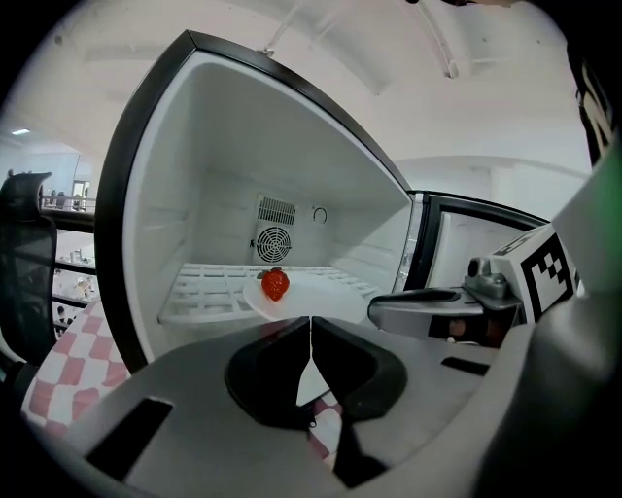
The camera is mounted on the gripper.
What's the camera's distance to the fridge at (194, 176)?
approx. 18 cm
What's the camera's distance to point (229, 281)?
approx. 19 cm
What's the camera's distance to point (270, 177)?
approx. 26 cm
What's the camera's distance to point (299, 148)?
approx. 15 cm
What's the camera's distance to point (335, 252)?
approx. 40 cm
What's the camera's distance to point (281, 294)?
approx. 17 cm
